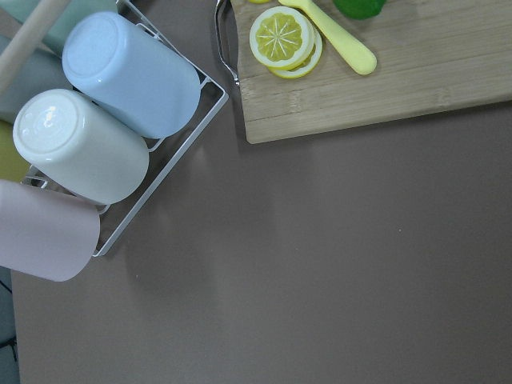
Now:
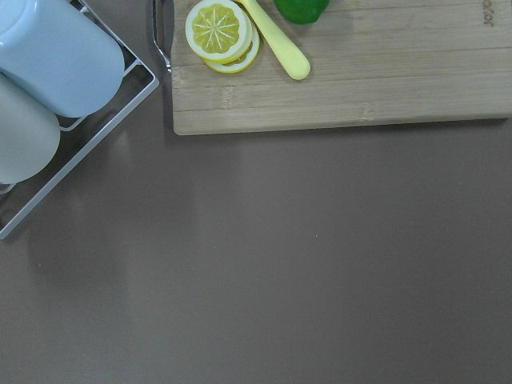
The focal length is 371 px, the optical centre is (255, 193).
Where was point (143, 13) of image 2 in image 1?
[208, 33]
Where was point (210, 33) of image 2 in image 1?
[273, 42]
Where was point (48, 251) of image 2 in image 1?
[143, 263]
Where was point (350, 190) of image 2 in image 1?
[430, 179]
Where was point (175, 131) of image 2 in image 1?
[248, 140]
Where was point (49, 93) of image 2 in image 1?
[139, 118]
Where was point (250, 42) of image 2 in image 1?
[313, 45]
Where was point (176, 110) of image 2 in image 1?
[247, 120]
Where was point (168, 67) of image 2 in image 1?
[236, 80]
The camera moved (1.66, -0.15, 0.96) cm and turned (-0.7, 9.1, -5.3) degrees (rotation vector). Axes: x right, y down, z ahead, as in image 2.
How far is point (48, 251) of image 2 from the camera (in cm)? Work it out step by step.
Match in image 1: (143, 263)
Lens distortion: small
Without the rotation = (143, 263) rotated by (0.7, -9.1, 5.3) degrees = (69, 249)
Shift in x = 69 - 48 = 21 px
Pixels from centre = 69 - 255 = -186 px
Depth = (focal length * move right - pixels from centre * move ahead) / shift = (371 * 1.66 - (-186) * 0.96) / 21 = (615.86 - (-178.56)) / 21 = 794.42 / 21 = 37.8 cm
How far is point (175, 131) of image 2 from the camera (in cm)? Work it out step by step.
Match in image 1: (248, 140)
Lens distortion: small
Without the rotation = (248, 140) rotated by (0.7, -9.1, 5.3) degrees = (194, 131)
Shift in x = 194 - 175 = 19 px
Pixels from centre = 194 - 255 = -61 px
Depth = (focal length * move right - pixels from centre * move ahead) / shift = (371 * 1.66 - (-61) * 0.96) / 19 = (615.86 - (-58.56)) / 19 = 674.42 / 19 = 35.5 cm
